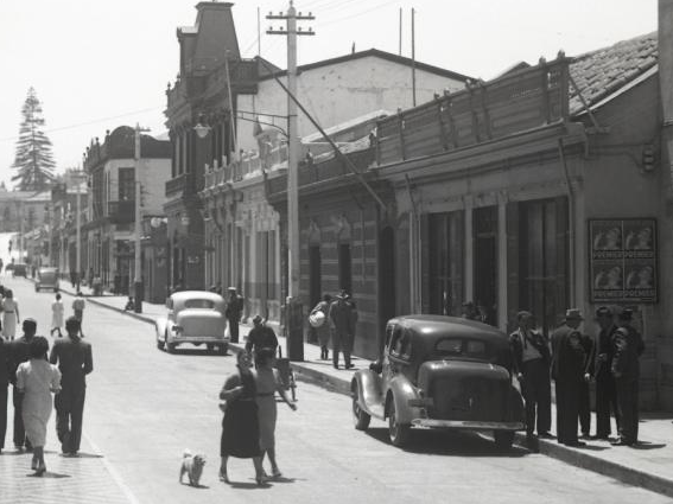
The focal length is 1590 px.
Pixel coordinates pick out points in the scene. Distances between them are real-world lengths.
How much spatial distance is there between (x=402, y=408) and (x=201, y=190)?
46105mm

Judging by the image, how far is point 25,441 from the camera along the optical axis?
19.2m

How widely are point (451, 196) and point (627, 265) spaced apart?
8.73 metres

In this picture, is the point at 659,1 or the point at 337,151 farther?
the point at 337,151

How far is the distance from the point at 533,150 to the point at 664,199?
334 cm

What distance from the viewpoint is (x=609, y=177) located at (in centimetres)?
2517

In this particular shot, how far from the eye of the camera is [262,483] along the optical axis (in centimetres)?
1708

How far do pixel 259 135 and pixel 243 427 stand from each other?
3644 cm

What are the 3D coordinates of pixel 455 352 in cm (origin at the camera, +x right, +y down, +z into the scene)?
(157, 133, 2130)

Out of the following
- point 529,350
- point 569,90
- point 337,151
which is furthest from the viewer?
point 337,151

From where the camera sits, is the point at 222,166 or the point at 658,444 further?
the point at 222,166

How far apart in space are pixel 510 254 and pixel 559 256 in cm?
255

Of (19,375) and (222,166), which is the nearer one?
(19,375)

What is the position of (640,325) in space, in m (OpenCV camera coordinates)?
(4.70, 1.13, 25.01)

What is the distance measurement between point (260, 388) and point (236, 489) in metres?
1.23

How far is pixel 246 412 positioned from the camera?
1694cm

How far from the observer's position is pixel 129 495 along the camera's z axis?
52.9 feet

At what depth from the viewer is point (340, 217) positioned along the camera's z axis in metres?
43.3

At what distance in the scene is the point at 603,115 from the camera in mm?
25076

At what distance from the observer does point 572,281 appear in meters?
26.2

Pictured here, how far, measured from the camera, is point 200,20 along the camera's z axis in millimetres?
71384

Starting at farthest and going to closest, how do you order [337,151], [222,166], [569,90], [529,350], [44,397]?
1. [222,166]
2. [337,151]
3. [569,90]
4. [529,350]
5. [44,397]

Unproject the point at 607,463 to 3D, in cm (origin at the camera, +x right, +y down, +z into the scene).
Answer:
(316, 247, 1893)
